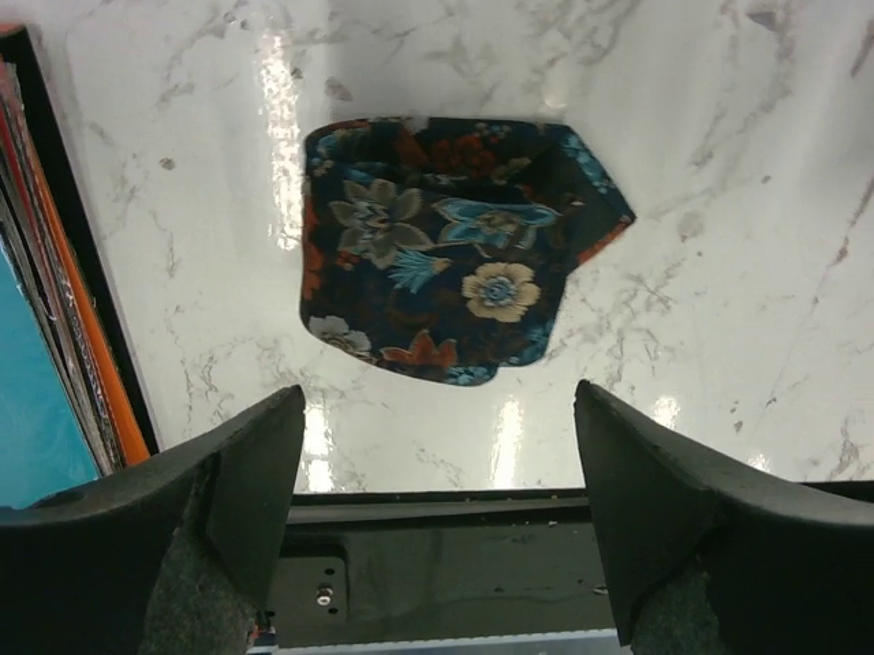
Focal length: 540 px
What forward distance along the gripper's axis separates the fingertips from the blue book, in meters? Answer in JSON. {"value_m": 0.024}
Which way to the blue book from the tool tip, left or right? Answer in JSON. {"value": "left"}
